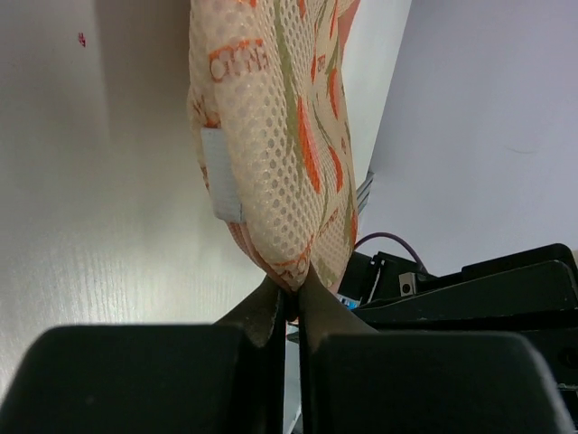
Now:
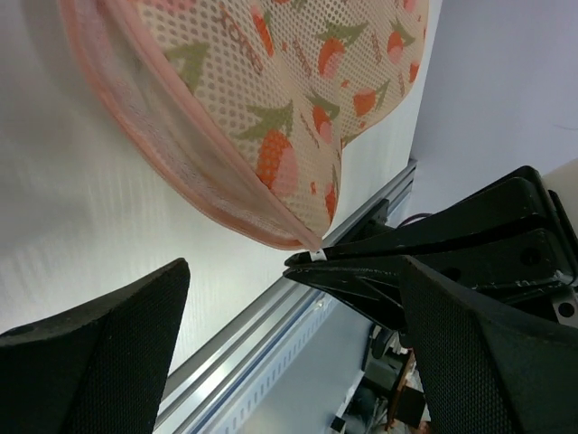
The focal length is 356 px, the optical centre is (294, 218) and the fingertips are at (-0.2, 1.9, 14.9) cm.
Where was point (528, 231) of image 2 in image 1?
[568, 328]
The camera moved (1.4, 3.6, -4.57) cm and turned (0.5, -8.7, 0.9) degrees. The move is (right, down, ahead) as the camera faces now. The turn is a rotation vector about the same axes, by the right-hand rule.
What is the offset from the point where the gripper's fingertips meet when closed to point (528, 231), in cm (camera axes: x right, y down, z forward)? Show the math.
In image 1: (568, 328)
Lens distortion: small
With the camera's turn undone = (568, 328) rotated by (-0.5, 8.7, -0.9) degrees = (670, 342)
Parallax in x = 670 - 528 = 142 px
Pixels from centre = 670 - 294 = 376 px
Depth = (focal length × move right - pixels from centre × move ahead) / parallax = (356 × 1.4 - 376 × (-4.57)) / 142 = (498.4 - (-1718.32)) / 142 = 2216.72 / 142 = 15.6 cm
Right of the camera = (x - centre x) × depth / focal length = (528 - 294) × 15.6 / 356 = 10.3 cm
Down from the camera = (y - centre y) × depth / focal length = (231 - 218) × 15.6 / 356 = 0.6 cm
From the fingertips = (right, down, depth) - fingertips = (10.3, 0.6, 15.6) - (-0.2, 1.9, 14.9) = (10.5, -1.3, 0.7) cm
If I closed now, would that point be between the fingertips? no
